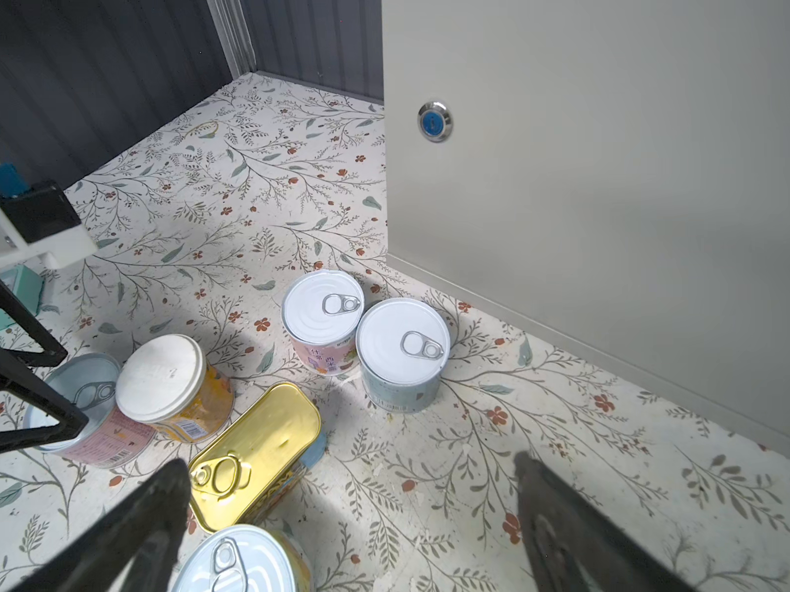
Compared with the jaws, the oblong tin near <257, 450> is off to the left.
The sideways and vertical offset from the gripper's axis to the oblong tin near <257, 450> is 2.7 inches left and 4.7 inches down.
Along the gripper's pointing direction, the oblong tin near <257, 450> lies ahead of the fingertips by 4.2 inches.
